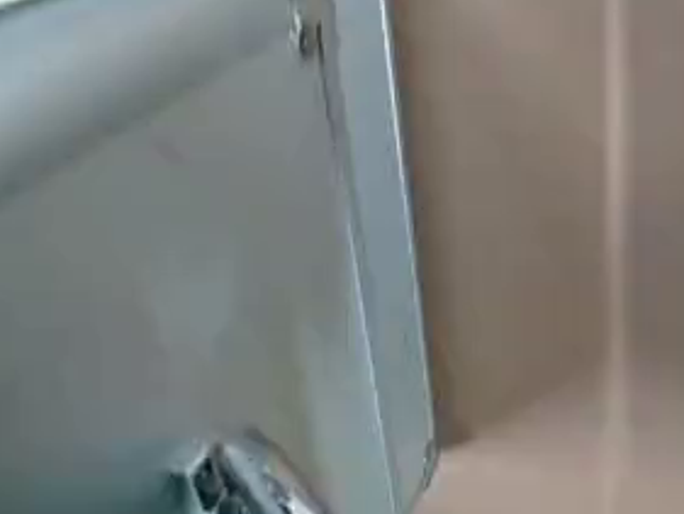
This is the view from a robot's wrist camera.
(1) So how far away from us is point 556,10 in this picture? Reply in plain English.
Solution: Point 556,10 has a depth from the camera of 300mm.
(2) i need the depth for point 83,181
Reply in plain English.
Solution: The z-distance from the camera to point 83,181 is 143mm.
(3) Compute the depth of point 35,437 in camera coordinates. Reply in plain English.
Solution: From the look of it, point 35,437 is 136mm from the camera.
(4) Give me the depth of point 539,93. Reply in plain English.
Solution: In camera coordinates, point 539,93 has a depth of 316mm.
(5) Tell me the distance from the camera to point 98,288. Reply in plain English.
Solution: Along the camera's viewing axis, point 98,288 is 148mm out.
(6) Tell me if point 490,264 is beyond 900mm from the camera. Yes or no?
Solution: No
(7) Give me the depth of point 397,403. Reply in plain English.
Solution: In camera coordinates, point 397,403 has a depth of 355mm.
